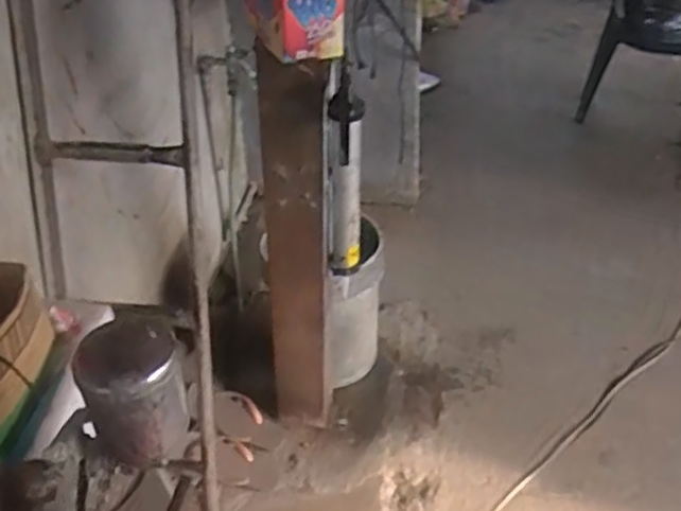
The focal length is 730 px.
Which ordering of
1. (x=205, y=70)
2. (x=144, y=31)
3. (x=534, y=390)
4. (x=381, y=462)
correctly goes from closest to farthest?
(x=144, y=31) → (x=381, y=462) → (x=534, y=390) → (x=205, y=70)

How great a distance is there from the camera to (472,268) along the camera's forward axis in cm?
260.6

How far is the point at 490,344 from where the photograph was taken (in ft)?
7.176

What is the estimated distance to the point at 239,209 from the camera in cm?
269.8

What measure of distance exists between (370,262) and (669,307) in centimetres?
113.6

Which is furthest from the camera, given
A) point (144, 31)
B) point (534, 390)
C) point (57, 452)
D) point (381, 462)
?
point (534, 390)

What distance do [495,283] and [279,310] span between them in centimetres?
111.0

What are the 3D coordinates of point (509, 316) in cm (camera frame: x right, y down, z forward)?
(54.1, 19.5, 232.9)

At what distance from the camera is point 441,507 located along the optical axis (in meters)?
1.705

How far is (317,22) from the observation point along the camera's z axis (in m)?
1.136

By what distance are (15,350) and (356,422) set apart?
1271 mm

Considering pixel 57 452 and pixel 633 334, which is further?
pixel 633 334

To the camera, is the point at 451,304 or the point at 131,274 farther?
the point at 451,304

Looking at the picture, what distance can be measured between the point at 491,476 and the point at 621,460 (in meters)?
0.336

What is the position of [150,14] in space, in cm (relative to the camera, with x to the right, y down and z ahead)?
(-43.1, -54.6, 164.8)

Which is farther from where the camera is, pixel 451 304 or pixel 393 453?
pixel 451 304

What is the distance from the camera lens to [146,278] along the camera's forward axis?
180.4 cm

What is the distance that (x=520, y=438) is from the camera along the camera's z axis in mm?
1862

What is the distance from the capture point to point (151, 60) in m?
1.720

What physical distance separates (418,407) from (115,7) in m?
1.225

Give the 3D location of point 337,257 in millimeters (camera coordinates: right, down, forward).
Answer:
(-6, 3, 1546)

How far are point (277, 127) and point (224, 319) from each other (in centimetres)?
110.8

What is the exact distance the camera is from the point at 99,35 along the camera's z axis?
1.509 m
